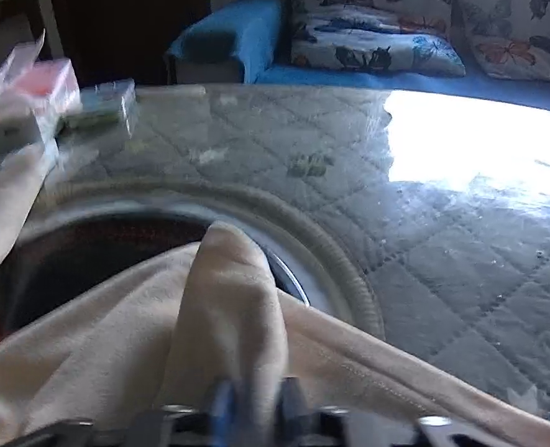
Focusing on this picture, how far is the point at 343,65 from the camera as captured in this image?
4.843 feet

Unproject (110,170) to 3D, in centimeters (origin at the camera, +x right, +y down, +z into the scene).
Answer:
(-12.6, -4.3, 34.1)

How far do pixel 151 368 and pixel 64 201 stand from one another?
196 millimetres

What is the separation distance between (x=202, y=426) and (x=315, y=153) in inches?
10.47

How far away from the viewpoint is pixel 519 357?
17.9 cm

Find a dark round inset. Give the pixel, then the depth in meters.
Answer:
(129,245), 0.264 meters

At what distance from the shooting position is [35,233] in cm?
28.3

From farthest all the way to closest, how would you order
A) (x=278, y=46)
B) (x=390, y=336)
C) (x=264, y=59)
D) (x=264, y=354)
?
(x=278, y=46), (x=264, y=59), (x=390, y=336), (x=264, y=354)

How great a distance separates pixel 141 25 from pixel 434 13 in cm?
146.4

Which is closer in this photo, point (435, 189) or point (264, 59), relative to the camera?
point (435, 189)

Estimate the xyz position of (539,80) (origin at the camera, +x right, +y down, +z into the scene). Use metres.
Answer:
(0.975, -0.554, 1.460)

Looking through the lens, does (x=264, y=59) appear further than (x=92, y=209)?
Yes

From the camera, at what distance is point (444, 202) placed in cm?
27.7

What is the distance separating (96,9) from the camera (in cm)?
222.4

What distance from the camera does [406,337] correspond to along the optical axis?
19.5 cm

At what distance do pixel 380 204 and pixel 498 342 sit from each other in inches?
4.59

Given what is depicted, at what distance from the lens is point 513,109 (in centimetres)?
40.1

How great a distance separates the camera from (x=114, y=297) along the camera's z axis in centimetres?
19.6
